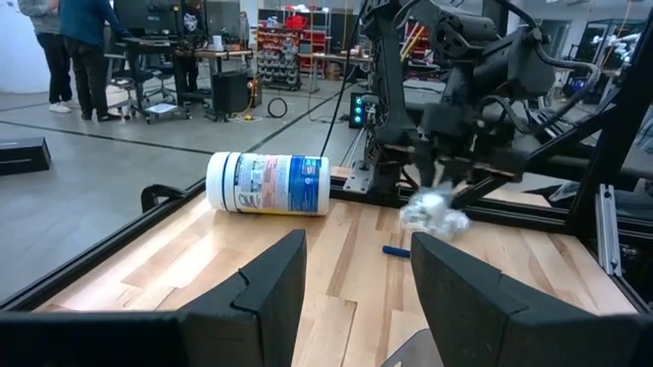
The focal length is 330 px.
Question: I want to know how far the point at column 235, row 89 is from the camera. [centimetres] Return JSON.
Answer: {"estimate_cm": 424.8}

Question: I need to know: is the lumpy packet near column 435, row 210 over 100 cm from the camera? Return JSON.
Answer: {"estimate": false}

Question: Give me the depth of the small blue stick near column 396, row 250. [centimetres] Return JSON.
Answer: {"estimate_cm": 51.9}

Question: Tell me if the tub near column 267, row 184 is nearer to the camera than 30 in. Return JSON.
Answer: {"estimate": true}

